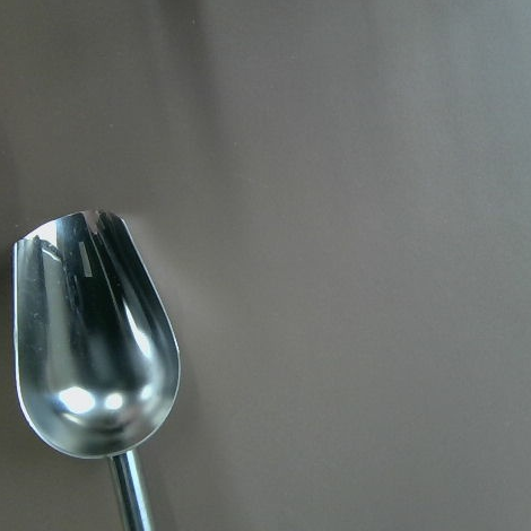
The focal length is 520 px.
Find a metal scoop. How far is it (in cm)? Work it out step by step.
Position in the image: (96, 350)
Opposite edges: (16, 371), (179, 371)
Span in pixels = 179 - 16 = 163 px
True span ≈ 9.6 cm
Distance from the camera = focal length · true span / span in pixels = 520 · 9.6 / 163 = 30.6 cm
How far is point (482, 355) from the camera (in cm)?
35.1
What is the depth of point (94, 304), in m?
0.322
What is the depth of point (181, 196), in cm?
33.9
